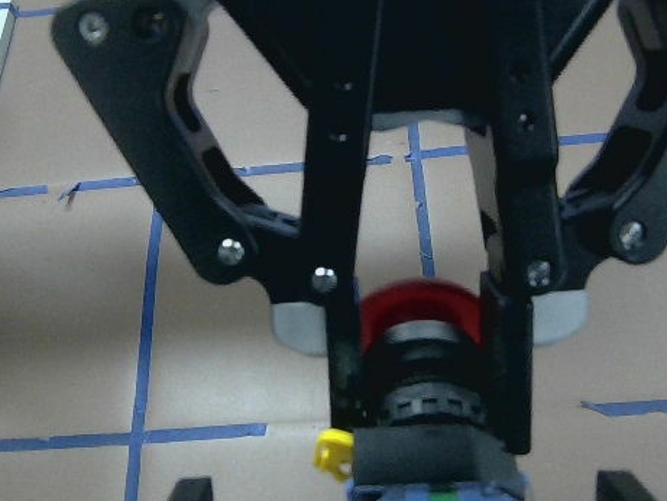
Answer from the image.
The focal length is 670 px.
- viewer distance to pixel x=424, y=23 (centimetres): 12.1
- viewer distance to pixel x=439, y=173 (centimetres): 60.2
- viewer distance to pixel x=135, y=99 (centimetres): 13.0
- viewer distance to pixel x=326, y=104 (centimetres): 12.4
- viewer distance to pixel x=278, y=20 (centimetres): 12.3
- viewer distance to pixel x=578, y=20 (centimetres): 12.1
